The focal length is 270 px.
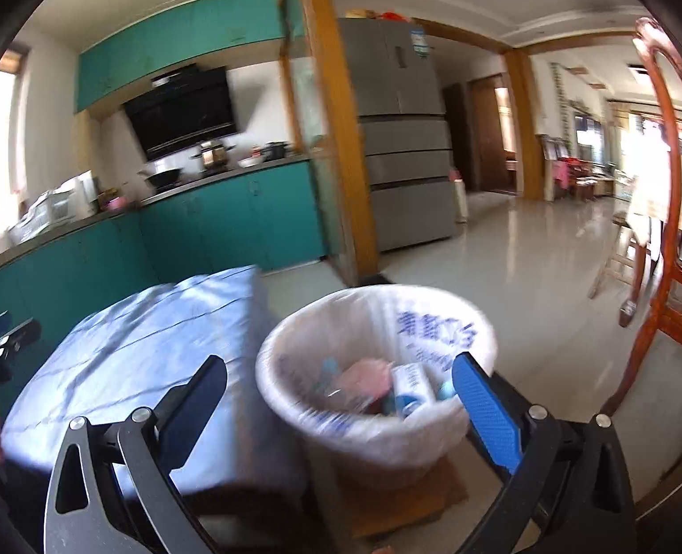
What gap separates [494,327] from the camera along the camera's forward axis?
101.2 centimetres

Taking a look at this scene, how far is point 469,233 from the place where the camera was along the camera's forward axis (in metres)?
2.18

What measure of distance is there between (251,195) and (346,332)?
5.100 feet

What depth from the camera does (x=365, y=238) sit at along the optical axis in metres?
1.56

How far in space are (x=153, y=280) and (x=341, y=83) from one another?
5.709ft

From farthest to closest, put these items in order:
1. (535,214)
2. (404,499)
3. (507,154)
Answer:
(507,154) → (535,214) → (404,499)

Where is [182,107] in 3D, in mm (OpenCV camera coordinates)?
(-1226, -1312, 1539)

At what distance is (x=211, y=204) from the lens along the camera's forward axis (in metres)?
1.66

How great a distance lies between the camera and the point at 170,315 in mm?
439

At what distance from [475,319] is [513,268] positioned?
1471 millimetres

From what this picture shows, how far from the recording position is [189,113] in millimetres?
1618

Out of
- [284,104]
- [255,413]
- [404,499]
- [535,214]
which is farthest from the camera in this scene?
[535,214]

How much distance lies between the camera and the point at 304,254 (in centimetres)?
198.1

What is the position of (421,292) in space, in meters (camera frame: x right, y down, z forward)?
(0.125, 0.024, 0.408)

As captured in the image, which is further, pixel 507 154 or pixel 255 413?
pixel 507 154

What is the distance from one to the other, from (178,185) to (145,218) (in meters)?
0.34

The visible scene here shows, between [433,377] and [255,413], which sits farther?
[433,377]

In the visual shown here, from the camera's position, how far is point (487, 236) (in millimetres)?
2050

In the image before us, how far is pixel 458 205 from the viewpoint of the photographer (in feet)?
7.64

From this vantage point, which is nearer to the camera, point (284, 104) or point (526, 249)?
point (526, 249)

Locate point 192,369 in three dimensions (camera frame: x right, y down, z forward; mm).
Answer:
(-184, 113, 288)

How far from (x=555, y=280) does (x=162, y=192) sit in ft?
8.41

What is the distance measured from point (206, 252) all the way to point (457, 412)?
1.90 metres
